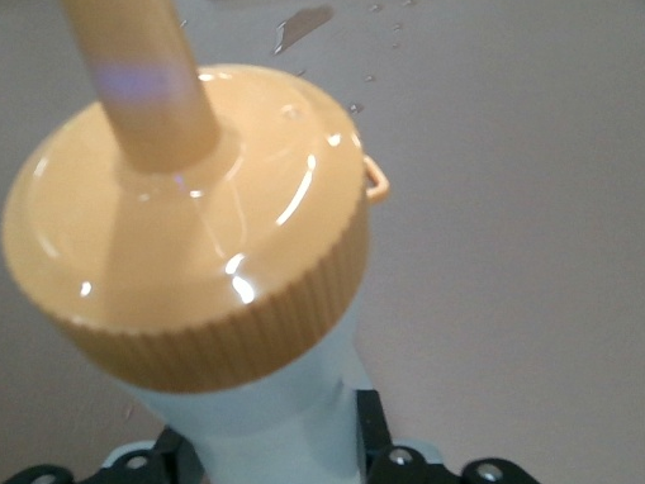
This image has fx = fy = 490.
Prompt: Distance from camera: which is greater, pixel 57,52 or pixel 516,191?
Response: pixel 57,52

Prompt: Please tell me the depth of pixel 299,17 as seen from the camera. Use m. Leave out the unit.
Response: 0.387

Prompt: Which is closer to where the photo was taken from, pixel 589,203 or pixel 346,223?
Response: pixel 346,223

Prompt: How far away from the viewer does pixel 527,336 sit (m)? Leave out the unit.
Response: 0.252

Prompt: If I'm looking through this camera, how far away is pixel 96,141 (m)? Leave out the unit.
Response: 0.072

Prompt: How far off is pixel 589,203 from pixel 299,17 (m)? Leave out the unit.
Response: 0.255

Prompt: If you measured straight from pixel 57,52 to pixel 346,223 with a ruler, what would you get (m)? Leave out the unit.
Response: 0.395

